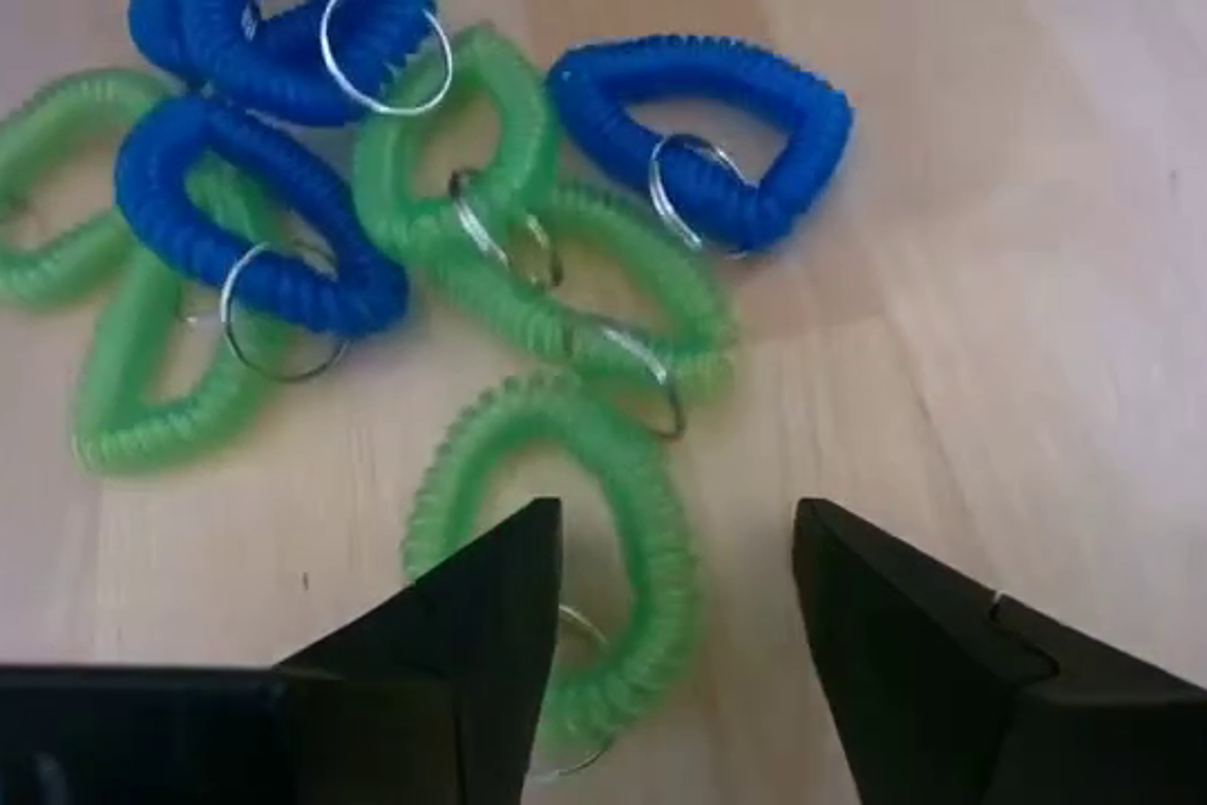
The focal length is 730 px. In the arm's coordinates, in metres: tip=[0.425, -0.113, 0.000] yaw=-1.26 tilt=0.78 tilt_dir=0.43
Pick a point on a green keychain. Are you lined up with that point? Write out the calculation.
Green keychain: pixel (660, 560)
Where the gripper would land, going straight down: (667, 536)
Error right in the picture ≈ -0.001 m
Error up in the picture ≈ -0.005 m
Picture right, in the arm's axes = (cos(yaw), sin(yaw)) = (cos(-1.26), sin(-1.26)) = (0.306, -0.952)
Picture up, in the arm's axes = (-sin(yaw), cos(yaw)) = (0.952, 0.306)
Move = error right · picture right + error up · picture up = -0.001 · (0.306, -0.952) + (-0.005) · (0.952, 0.306) = (-0.005, -0.001) m
Target = tip + move = (0.425, -0.113) + (-0.005, -0.001) = (0.420, -0.114) m
Length of the move = √((-0.005)² + (-0.001)²) = 0.005 m
Lined up (within 0.02 m)? 0.005 < 0.02, so yes
